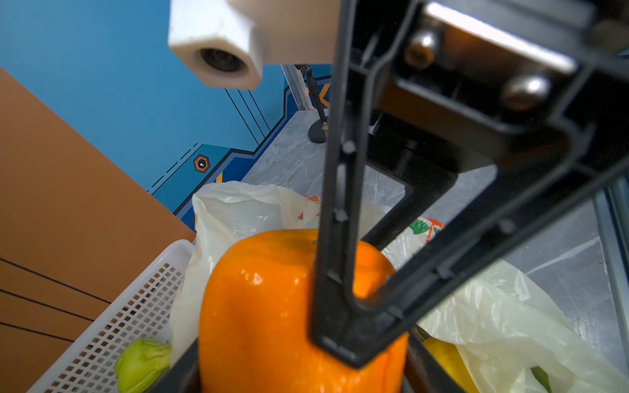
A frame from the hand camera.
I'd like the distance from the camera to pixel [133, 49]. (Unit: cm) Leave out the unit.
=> 44.9
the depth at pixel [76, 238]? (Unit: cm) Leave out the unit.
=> 41.0
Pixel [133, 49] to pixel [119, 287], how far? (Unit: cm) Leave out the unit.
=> 46.8
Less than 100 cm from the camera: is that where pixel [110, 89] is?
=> Yes.
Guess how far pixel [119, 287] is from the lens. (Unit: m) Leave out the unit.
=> 0.472
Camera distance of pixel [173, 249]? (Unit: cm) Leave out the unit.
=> 41.1
